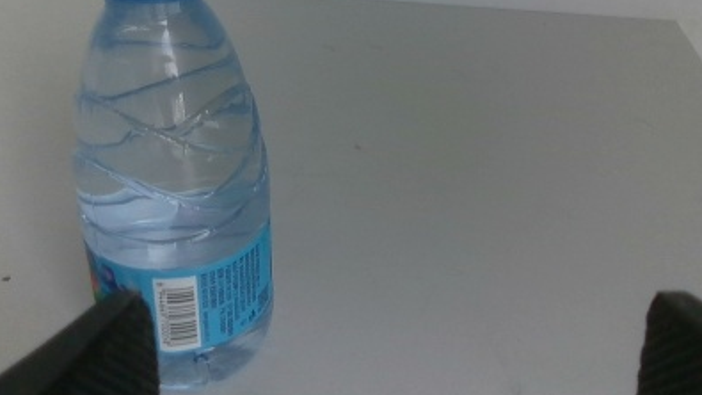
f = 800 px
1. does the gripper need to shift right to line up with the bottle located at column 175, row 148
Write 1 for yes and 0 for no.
0
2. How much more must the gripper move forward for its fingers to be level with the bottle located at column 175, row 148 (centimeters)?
12.5 cm.
